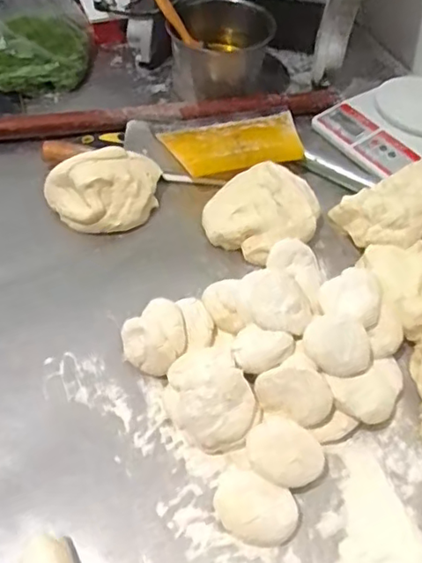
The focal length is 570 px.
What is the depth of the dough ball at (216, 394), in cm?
52.8
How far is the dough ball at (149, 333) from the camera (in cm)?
57.8
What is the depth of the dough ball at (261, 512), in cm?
47.6
